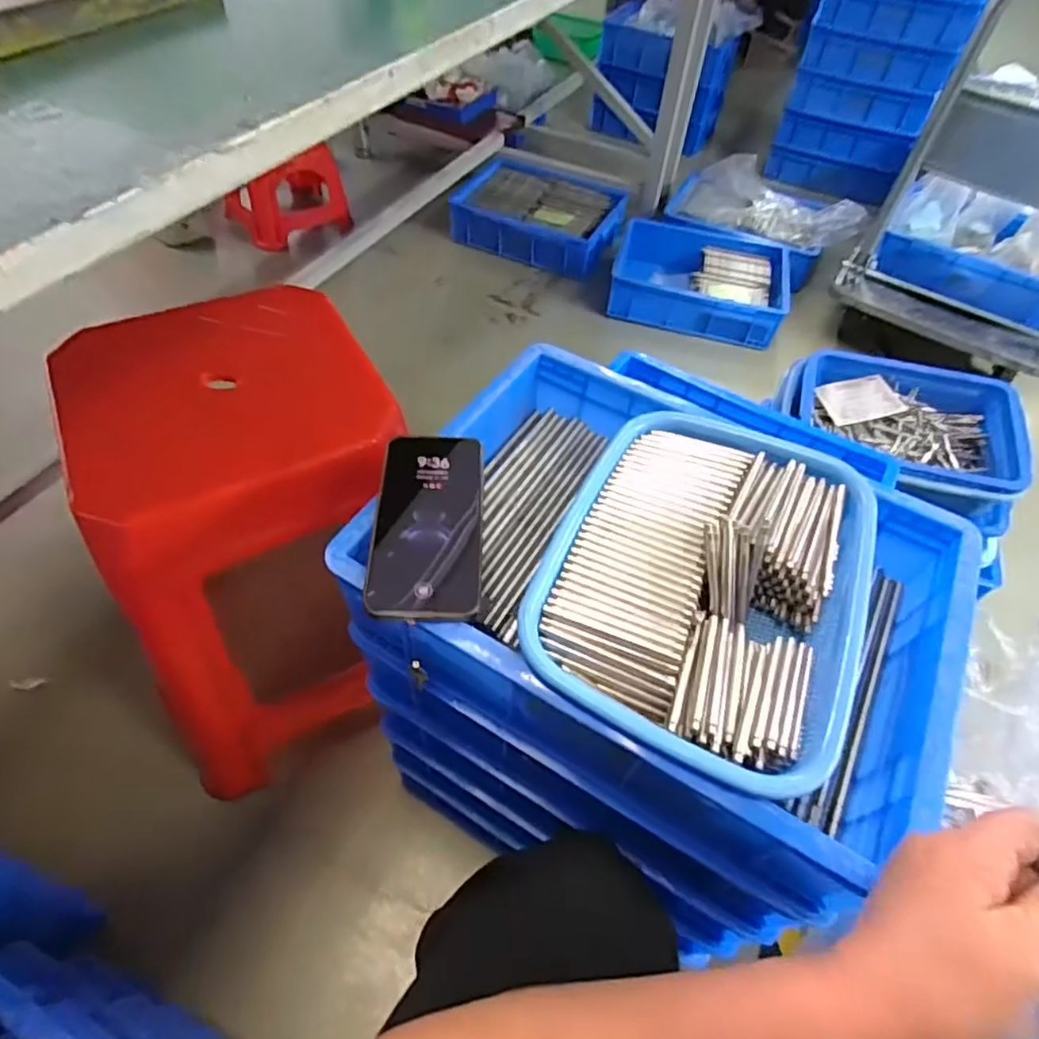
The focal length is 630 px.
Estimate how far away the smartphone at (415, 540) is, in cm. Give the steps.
Opposite edges: (423, 436), (422, 621)
Real size across the view ≈ 13.3 cm
Size in pixels = √((423 - 422)² + (621 - 436)²) = 185 px
Depth = focal length · real size / size in pixels = 630 · 13.3 / 185 = 45.3 cm
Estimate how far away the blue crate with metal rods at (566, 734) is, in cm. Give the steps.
Opposite edges: (339, 532), (940, 824)
Real size across the view ≈ 53.1 cm
Size in pixels = √((940 - 339)² + (824 - 532)²) = 668 px
Depth = focal length · real size / size in pixels = 630 · 53.1 / 668 = 50.1 cm
